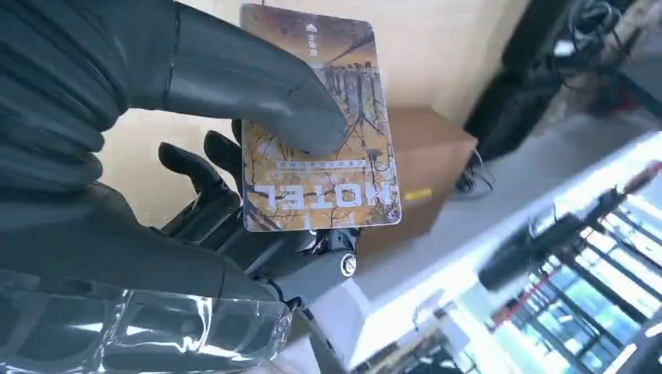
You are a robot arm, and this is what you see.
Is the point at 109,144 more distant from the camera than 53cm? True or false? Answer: False
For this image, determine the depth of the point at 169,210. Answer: 0.443m
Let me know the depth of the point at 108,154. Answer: 0.347m
